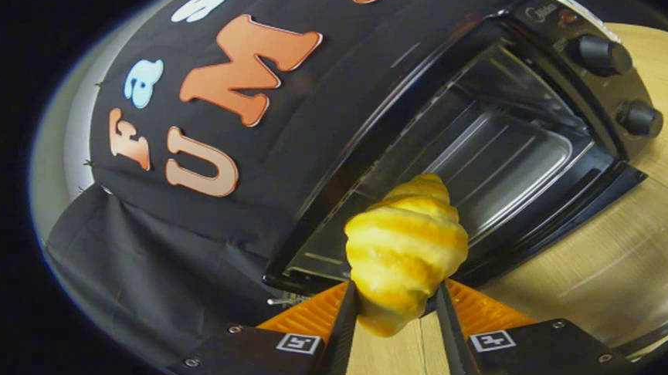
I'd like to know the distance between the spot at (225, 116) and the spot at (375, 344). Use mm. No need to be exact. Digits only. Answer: 772
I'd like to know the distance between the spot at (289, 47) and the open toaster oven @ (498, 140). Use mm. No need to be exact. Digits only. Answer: 608
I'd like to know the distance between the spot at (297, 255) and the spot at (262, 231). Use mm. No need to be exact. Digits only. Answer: 861
